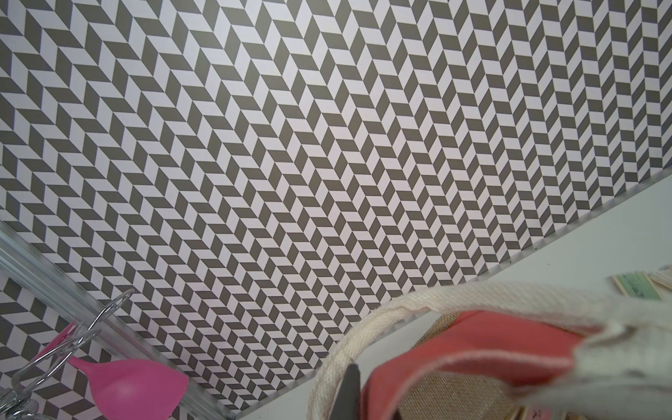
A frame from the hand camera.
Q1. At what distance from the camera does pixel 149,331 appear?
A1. Looks like 46.6 cm.

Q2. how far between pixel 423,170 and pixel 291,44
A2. It's about 25.7 cm.

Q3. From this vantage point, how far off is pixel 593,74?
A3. Approximately 39.7 cm.

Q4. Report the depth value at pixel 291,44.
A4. It's about 35.6 cm away.

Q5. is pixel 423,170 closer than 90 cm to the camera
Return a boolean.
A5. true

